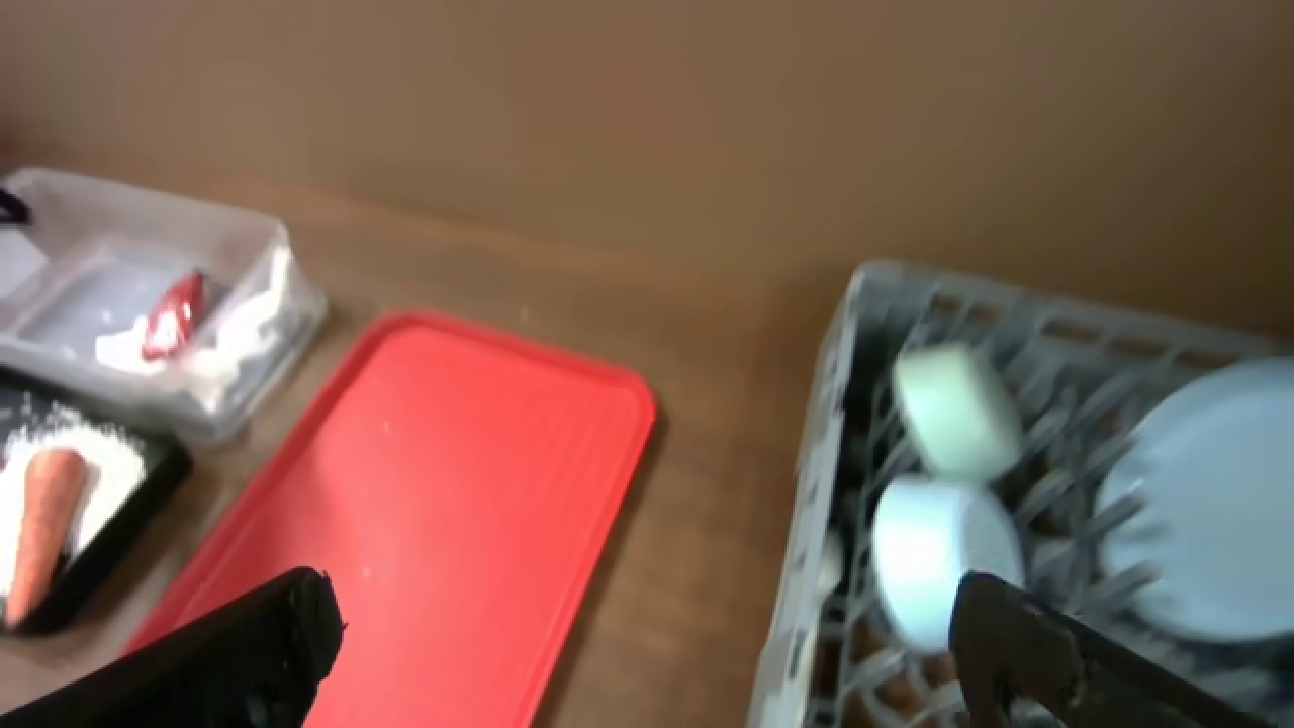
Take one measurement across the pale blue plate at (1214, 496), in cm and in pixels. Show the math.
True size: about 17.9 cm
Opposite edges: (1194, 381), (1194, 638)
Size in the image = 638 - 381 = 257 px
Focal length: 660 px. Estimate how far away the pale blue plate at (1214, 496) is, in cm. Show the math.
Distance = focal length * true size / size in the image = 660 * 17.9 / 257 = 46.0 cm
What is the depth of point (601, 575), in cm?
51.7
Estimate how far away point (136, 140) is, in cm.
80.0
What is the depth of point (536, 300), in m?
0.69
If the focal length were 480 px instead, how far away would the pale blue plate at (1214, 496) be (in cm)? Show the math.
Distance = focal length * true size / size in the image = 480 * 17.9 / 257 = 33.4 cm
